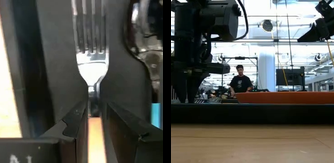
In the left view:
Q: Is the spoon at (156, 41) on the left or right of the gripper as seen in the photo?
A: The answer is right.
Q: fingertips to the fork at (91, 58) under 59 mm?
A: yes
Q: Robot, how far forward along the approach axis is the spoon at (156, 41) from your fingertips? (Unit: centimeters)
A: That'd be 1.1 cm.
